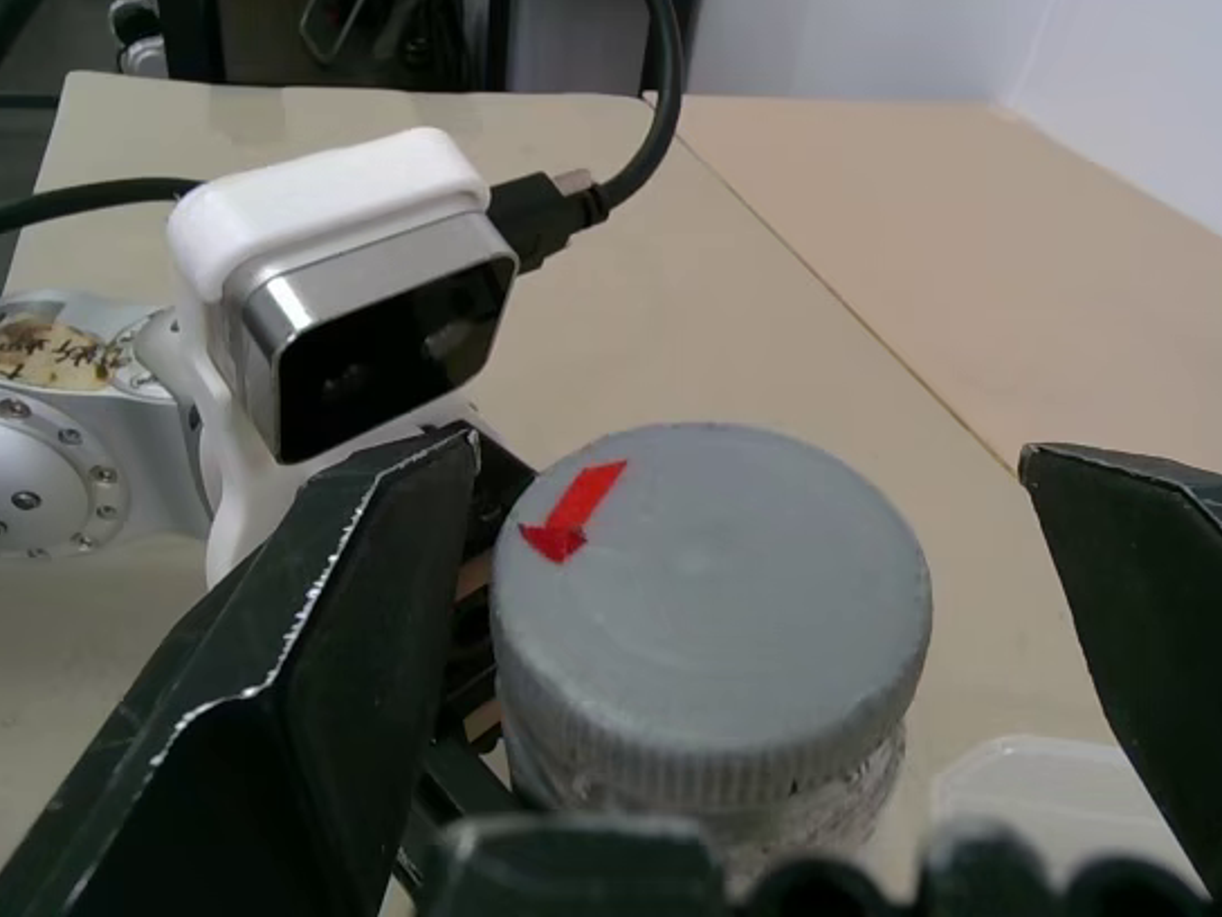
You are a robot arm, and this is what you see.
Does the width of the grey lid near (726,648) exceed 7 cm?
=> No
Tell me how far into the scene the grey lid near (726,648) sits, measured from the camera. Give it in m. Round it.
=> 0.08 m
